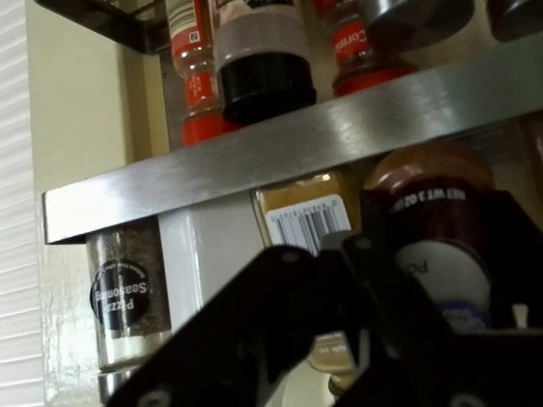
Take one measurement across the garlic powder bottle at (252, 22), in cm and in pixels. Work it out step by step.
Physical span ≈ 4.0 cm
Edge pixels: (213, 29), (301, 14)
Span in the image = sqrt((301 - 213)^2 + (29 - 14)^2) = 89 px
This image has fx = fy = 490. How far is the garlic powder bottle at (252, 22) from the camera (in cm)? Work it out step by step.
Distance = focal length * physical span / span in the image = 490 * 4.0 / 89 = 22.0 cm
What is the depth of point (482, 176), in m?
0.16
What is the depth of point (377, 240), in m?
0.13
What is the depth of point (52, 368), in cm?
30.4
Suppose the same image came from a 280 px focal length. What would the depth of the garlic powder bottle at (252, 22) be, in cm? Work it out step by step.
Distance = focal length * physical span / span in the image = 280 * 4.0 / 89 = 12.6 cm
